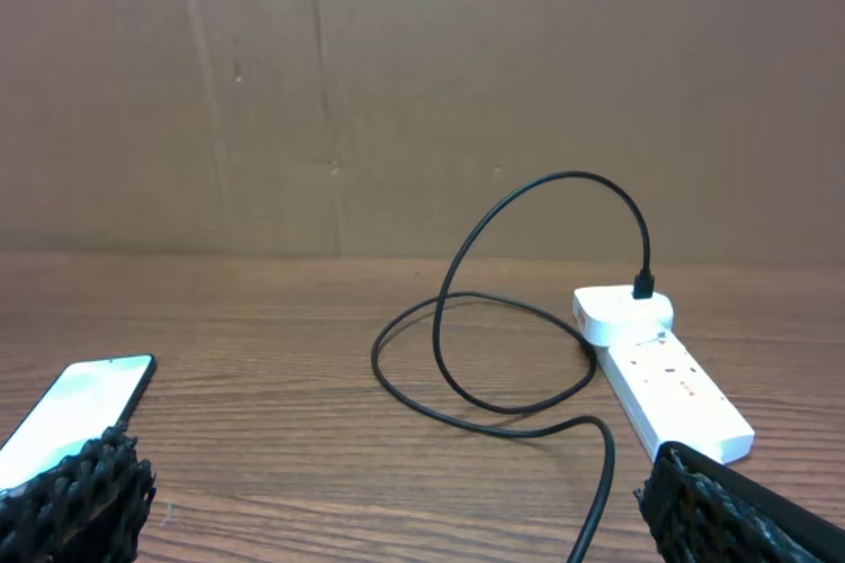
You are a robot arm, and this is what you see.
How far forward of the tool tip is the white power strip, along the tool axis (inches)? 7.8
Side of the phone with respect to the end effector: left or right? left
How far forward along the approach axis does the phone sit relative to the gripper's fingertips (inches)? 9.6
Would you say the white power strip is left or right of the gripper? right
